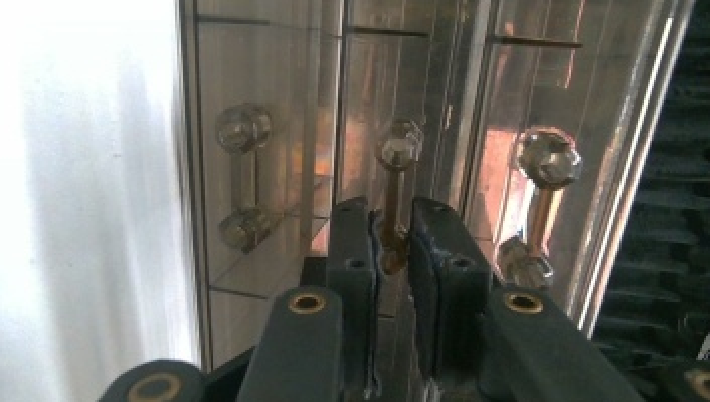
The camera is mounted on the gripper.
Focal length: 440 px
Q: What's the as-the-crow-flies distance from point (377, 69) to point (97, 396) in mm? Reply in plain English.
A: 91 millimeters
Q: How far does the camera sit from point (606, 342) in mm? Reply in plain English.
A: Point (606, 342) sits about 2154 millimeters away.
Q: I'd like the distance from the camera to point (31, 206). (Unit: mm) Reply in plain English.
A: I'd say 68 millimeters.
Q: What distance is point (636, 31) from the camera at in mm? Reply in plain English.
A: I'd say 87 millimeters.
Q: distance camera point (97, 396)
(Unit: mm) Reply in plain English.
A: Point (97, 396) sits about 89 millimeters away.
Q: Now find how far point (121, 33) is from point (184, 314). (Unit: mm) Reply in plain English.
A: Around 73 millimeters, point to point.
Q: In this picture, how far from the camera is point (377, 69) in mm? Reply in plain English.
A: I'd say 97 millimeters.
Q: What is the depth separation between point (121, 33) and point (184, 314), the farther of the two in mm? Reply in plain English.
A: By about 36 millimeters.
